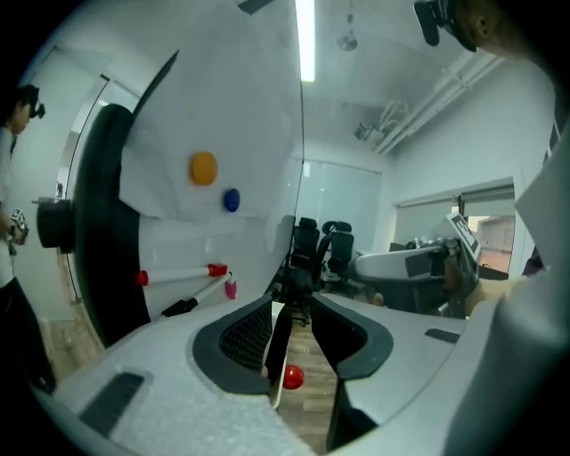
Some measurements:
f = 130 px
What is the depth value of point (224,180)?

0.139 m

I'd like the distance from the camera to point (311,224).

2.492 m

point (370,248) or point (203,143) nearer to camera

point (203,143)

